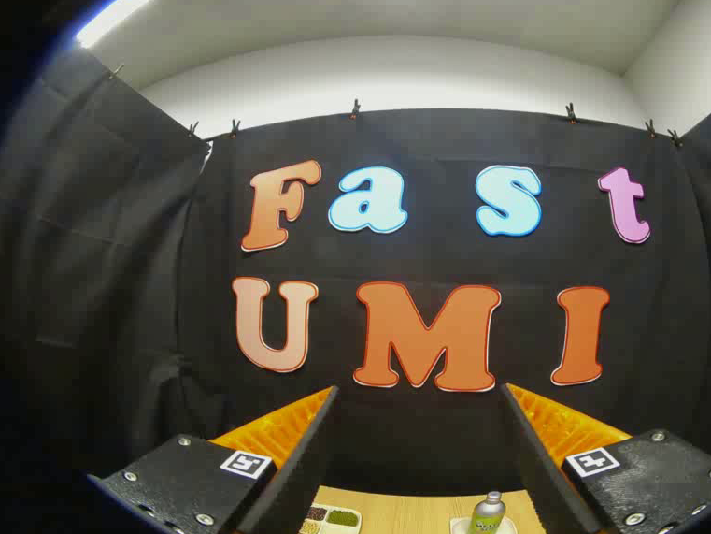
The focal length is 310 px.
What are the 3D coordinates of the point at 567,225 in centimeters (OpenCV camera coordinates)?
(53.3, -12.3, 63.9)

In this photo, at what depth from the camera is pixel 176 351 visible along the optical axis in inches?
34.53

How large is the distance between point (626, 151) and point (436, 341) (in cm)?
89.7

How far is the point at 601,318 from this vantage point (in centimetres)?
57.4

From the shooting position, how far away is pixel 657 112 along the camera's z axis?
2.584 ft

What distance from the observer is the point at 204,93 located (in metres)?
1.44

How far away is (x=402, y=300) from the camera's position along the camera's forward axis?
73.5 centimetres

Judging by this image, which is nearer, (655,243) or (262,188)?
(655,243)

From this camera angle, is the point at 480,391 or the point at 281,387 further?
the point at 281,387

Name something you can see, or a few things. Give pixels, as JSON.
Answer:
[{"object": "desk", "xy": [416, 532]}, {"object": "small bottle", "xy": [486, 515]}, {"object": "divided dish", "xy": [333, 522]}]

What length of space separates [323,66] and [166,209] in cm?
112.4

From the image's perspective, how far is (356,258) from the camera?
31.12 inches

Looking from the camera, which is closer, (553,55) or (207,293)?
(207,293)

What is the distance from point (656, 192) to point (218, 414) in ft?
5.50

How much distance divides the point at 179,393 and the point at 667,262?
1.61 m

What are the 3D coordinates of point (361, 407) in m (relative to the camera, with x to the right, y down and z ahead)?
(-0.003, 0.417, 0.725)

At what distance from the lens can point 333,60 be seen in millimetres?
1280

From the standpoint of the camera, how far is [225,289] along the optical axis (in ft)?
2.97
